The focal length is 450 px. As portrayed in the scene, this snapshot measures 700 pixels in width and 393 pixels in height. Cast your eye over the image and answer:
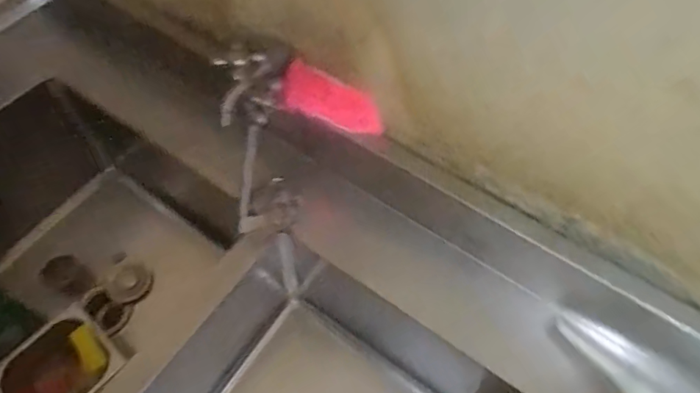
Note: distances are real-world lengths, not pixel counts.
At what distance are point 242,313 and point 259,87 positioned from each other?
0.492 meters

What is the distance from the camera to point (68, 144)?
937 mm

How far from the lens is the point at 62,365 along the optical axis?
78.2cm

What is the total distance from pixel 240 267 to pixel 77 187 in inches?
23.01

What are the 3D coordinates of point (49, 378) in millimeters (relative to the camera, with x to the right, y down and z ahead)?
(-518, 314, 777)

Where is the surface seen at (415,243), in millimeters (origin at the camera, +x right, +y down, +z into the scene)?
(101, 73, 712)

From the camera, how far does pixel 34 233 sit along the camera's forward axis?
37.66 inches

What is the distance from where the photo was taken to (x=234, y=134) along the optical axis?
3.107ft

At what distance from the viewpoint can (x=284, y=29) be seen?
677 millimetres

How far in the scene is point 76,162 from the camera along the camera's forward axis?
0.966 m

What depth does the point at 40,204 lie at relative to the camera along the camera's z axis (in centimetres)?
98.6

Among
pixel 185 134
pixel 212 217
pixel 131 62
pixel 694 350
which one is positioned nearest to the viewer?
pixel 694 350

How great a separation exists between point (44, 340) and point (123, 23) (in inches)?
22.50

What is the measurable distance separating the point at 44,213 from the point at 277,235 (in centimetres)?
66.0

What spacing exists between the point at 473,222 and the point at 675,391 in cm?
32.7

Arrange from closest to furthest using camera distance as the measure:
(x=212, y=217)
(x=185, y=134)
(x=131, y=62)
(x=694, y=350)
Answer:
(x=694, y=350), (x=131, y=62), (x=185, y=134), (x=212, y=217)

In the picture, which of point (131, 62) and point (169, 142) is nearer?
point (131, 62)

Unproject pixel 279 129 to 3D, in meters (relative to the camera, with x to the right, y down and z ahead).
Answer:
(-0.095, -0.091, 0.612)

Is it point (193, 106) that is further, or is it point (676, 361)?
point (193, 106)

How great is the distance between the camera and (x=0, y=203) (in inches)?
37.48

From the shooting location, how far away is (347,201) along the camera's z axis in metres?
0.702

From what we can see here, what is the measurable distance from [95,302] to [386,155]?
675mm

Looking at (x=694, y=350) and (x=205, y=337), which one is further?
(x=205, y=337)
